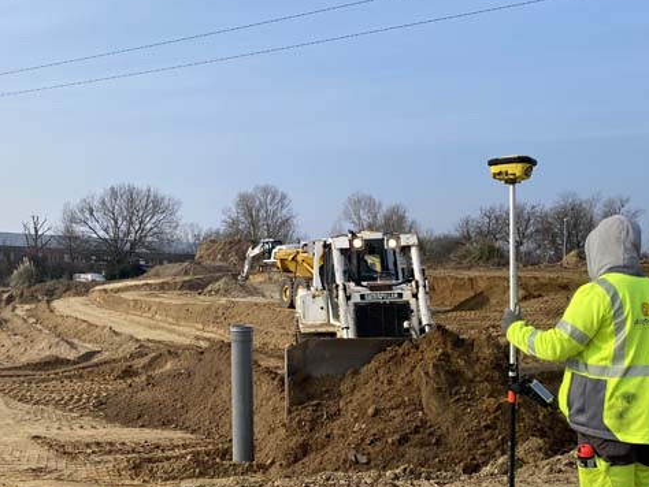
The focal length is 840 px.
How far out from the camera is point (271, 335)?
25.2m

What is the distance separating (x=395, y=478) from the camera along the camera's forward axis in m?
7.81

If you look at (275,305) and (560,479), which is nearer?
(560,479)

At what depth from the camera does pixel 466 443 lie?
30.0 feet

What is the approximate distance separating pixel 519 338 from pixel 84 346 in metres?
24.8

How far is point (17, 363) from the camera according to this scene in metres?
25.5

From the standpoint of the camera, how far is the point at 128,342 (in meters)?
26.1

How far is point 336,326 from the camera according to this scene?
13.5m

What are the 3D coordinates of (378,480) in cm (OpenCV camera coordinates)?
(49, 217, 765)

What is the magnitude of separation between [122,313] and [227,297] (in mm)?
5638

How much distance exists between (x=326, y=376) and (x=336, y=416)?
0.82m

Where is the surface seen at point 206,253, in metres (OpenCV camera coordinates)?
(-9.48, 0.83, 67.14)

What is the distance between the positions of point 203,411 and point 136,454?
2274mm

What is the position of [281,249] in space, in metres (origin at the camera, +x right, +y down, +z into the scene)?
(-0.99, 0.15, 19.27)

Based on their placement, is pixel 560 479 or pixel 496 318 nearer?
pixel 560 479

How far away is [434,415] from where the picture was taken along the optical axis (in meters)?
9.63

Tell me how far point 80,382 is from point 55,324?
19.1 metres

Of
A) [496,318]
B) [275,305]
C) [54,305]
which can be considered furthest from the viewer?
[54,305]

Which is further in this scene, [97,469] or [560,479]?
[97,469]

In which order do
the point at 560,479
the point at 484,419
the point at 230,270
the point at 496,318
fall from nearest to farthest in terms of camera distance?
the point at 560,479, the point at 484,419, the point at 496,318, the point at 230,270

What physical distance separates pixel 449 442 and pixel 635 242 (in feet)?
16.8

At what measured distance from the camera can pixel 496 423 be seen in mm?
9403

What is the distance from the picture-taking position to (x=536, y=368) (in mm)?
15178
